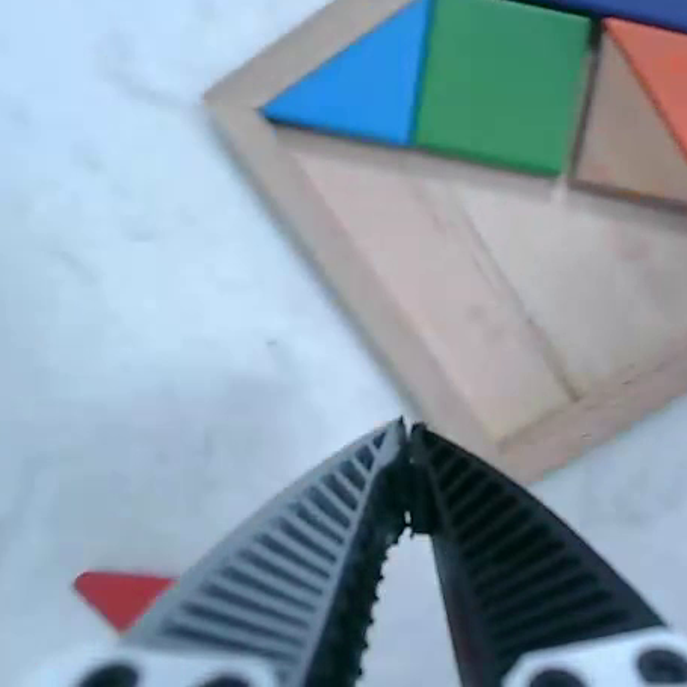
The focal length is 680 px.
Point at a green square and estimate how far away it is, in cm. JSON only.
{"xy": [500, 80], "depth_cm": 15.5}
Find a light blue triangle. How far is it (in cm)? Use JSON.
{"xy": [359, 88], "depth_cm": 15.6}
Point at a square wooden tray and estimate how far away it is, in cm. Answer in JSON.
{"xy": [342, 271], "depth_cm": 16.4}
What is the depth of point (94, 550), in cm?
18.5
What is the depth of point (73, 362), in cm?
17.7
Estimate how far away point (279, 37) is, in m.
0.165
